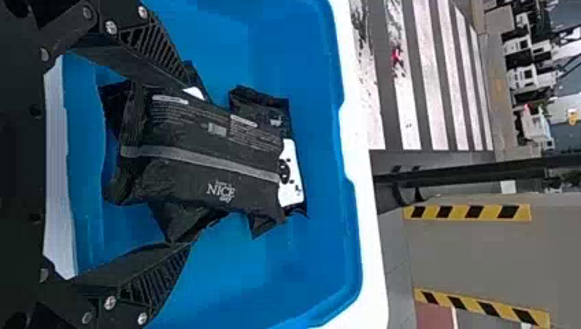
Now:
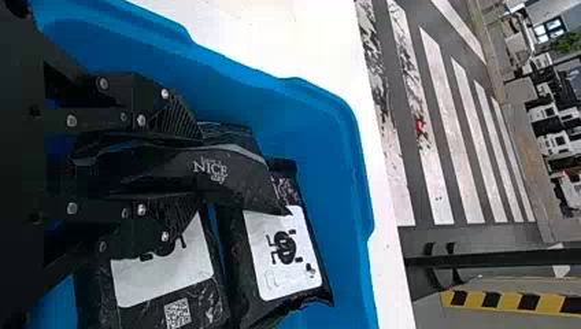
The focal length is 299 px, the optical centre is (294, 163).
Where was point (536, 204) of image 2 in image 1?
[496, 134]
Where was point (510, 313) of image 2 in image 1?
[457, 221]
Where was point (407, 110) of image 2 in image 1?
[385, 36]
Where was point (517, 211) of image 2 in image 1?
[478, 140]
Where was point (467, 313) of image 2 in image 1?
[423, 223]
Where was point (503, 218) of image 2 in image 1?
[465, 146]
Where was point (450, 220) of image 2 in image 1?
[417, 145]
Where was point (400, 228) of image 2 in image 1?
[371, 150]
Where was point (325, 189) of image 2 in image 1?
[306, 70]
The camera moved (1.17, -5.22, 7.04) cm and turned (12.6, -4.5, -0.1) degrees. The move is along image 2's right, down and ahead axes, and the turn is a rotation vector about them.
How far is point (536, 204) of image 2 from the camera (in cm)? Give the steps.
Match in image 1: (496, 134)
Lens distortion: small
Corrected for the turn = (496, 134) rotated by (-12.6, 4.5, 0.1) degrees = (533, 201)
Disparity in x = 533 - 536 = -3 px, too small to triangulate
Depth by eye ~ 478.7 cm
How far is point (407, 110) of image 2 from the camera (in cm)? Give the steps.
Match in image 1: (385, 36)
Lens distortion: small
Corrected for the turn = (385, 36) rotated by (-12.6, 4.5, 0.1) degrees = (405, 106)
Disparity in y = 106 - 110 = -4 px, too small to triangulate
Depth by eye ~ 245.8 cm
